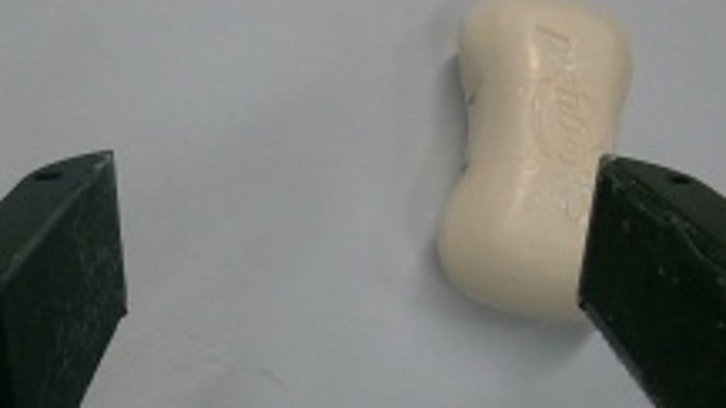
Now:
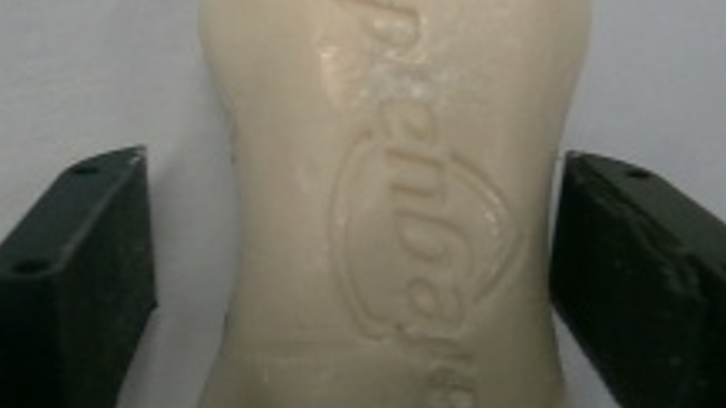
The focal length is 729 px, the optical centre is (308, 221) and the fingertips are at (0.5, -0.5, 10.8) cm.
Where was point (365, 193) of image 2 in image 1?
[547, 101]
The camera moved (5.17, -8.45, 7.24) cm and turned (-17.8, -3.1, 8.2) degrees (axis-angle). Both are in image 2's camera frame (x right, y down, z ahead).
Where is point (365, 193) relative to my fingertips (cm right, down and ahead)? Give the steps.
Same point in image 1: (547, 101)
Lens distortion: small
Without the rotation = (547, 101) rotated by (17.8, 3.1, -8.2) degrees = (583, -200)
Disparity in y = -200 − 193 = -393 px
Pixels from centre = -200 − 221 = -421 px
Depth = (focal length × move down − pixels from centre × move ahead) ÷ disparity = (729 × (-8.45) − (-421) × 7.24) ÷ (-393) = (-6160.05 − (-3048.04)) ÷ (-393) = -3112.01 ÷ (-393) = 7.9 cm
Right of the camera = (x − centre x) × depth ÷ focal length = (365 − 308) × 7.9 ÷ 729 = 0.6 cm
Down from the camera = (y − centre y) × depth ÷ focal length = (193 − 221) × 7.9 ÷ 729 = -0.3 cm
From the fingertips = (right, down, depth) − fingertips = (0.6, -0.3, 7.9) − (0.5, -0.5, 10.8) = (0.1, 0.2, -2.9) cm
Between the fingers? maybe
